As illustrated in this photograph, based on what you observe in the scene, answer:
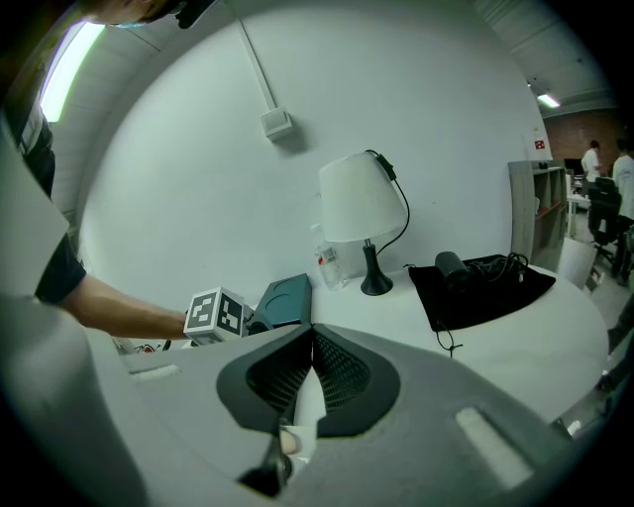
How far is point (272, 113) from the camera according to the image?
0.351 m

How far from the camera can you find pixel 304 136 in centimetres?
40.8

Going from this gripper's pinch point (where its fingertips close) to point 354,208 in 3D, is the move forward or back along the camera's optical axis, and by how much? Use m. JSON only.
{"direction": "forward", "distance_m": 0.180}

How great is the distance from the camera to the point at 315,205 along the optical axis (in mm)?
473

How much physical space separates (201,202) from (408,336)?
76.7 cm

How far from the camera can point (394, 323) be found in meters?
0.293

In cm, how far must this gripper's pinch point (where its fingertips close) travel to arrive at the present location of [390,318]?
29.4

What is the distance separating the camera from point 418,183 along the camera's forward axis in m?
0.421

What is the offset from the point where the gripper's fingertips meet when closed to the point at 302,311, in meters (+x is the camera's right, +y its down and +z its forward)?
(-0.023, 0.096, 0.244)

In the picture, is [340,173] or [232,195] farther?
[232,195]

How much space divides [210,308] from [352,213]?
0.292 metres

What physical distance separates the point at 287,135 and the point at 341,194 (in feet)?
1.034

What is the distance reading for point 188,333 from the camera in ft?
0.519

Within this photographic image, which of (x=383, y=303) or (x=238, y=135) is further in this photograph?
(x=238, y=135)

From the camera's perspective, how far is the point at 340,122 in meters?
0.385

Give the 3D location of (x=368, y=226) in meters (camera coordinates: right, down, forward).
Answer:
(0.104, -0.048, 0.281)

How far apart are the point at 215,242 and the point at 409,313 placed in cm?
68.5

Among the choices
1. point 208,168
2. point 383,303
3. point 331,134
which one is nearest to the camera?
point 383,303

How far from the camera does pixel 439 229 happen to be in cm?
45.6

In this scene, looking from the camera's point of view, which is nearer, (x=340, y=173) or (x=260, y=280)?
(x=340, y=173)

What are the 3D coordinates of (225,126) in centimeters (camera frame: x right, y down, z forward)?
(-32.5, -45.2, 40.0)

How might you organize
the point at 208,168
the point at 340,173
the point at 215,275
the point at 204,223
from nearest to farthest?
the point at 340,173 → the point at 208,168 → the point at 204,223 → the point at 215,275

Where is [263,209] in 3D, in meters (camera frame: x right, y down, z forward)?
(-0.178, -0.141, 0.487)

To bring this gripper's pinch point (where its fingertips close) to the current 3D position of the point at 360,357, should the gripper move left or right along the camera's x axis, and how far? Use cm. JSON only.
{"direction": "right", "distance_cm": 2.9}

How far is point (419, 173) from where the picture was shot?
1.348 feet

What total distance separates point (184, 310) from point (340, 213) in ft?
3.237

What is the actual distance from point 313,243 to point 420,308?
0.368 metres
